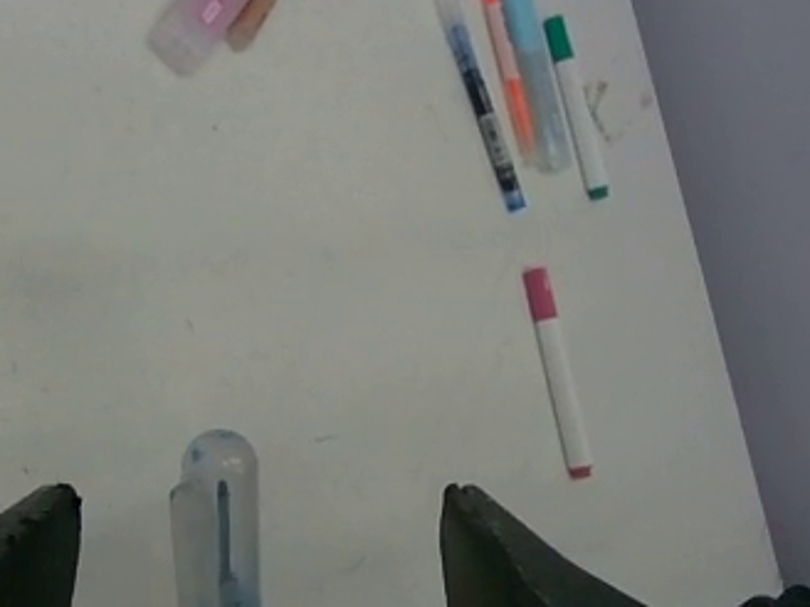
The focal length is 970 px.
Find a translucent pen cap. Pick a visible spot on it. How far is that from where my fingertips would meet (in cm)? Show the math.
Where the fingertips would meet: at (270, 504), depth ≈ 14.8 cm
Translucent pen cap: at (216, 534), depth ≈ 15.1 cm
Ahead = object depth − fingertip depth = 15.1 − 14.8 = 0.3 cm
Right of the fingertips ≈ -0.9 cm
Down from the fingertips ≈ 0.5 cm
Distance = √(ahead² + right² + down²) = √(0.3² + (-0.9)² + 0.5²) = 1.1 cm
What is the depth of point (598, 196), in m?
0.62
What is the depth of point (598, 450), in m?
0.57
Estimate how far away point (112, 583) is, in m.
0.35
